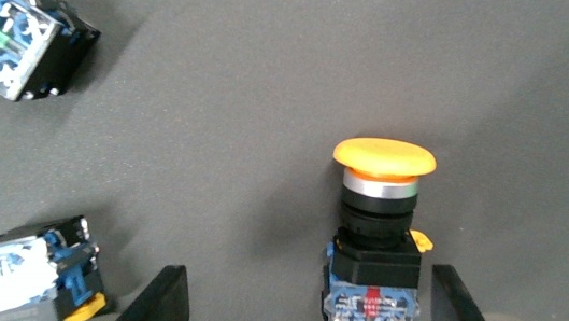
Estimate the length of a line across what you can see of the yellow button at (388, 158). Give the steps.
Real span: about 4.0 cm
Endpoints: (333, 153), (436, 164)
Apparent span = sqrt((436 - 333)^2 + (164 - 153)^2) = 104 px
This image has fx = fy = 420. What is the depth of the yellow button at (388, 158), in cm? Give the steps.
Depth = focal length * real span / apparent span = 420 * 4.0 / 104 = 16.2 cm
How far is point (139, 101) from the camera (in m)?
0.172
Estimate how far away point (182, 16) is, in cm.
16.9
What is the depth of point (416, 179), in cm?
15.7
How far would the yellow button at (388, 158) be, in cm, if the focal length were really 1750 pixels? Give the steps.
Depth = focal length * real span / apparent span = 1750 * 4.0 / 104 = 67.3 cm
